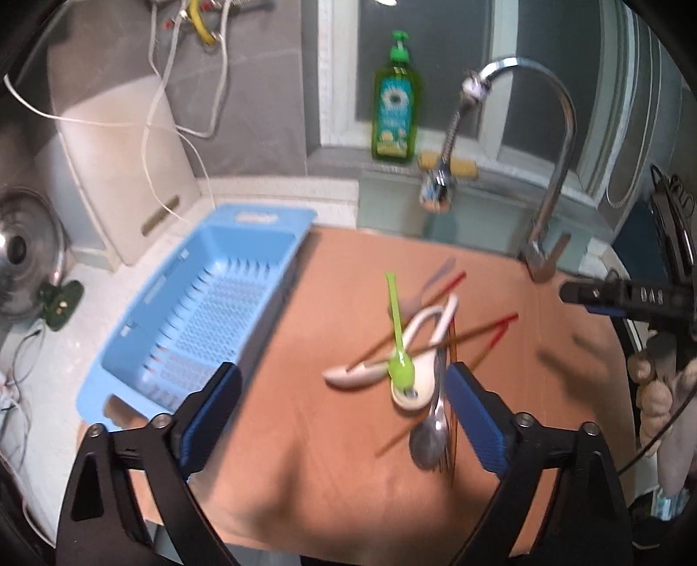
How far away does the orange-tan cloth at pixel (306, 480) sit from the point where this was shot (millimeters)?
195mm
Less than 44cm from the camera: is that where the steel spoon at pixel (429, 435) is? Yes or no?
Yes
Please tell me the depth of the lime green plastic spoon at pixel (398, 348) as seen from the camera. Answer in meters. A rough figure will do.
0.26m
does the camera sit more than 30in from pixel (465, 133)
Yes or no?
No
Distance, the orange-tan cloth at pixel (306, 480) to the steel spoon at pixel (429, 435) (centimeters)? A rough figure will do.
12cm
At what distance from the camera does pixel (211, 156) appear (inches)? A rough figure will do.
20in
